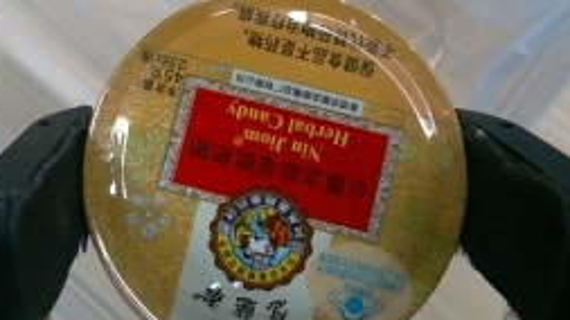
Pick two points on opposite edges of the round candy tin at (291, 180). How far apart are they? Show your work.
True size ~ 6.0 cm
Edge pixels: (86, 180), (465, 180)
Apparent size = 465 - 86 = 379 px
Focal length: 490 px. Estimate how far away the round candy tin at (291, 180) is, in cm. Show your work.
Distance from the camera = focal length * true size / apparent size = 490 * 6.0 / 379 = 7.8 cm
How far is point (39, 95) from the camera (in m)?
0.228
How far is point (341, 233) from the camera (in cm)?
7.6
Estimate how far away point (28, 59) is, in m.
0.231
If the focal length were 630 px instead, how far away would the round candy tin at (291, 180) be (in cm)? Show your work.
Distance from the camera = focal length * true size / apparent size = 630 * 6.0 / 379 = 10.0 cm
